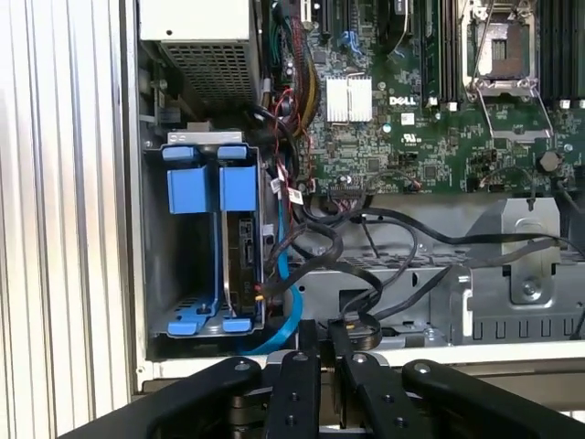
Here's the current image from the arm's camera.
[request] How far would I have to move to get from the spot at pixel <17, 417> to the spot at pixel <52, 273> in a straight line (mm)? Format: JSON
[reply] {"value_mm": 148}
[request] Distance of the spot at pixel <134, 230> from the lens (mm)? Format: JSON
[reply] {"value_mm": 203}
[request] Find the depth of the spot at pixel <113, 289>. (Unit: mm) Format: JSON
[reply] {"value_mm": 363}
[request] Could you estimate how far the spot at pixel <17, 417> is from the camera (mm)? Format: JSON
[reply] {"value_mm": 359}
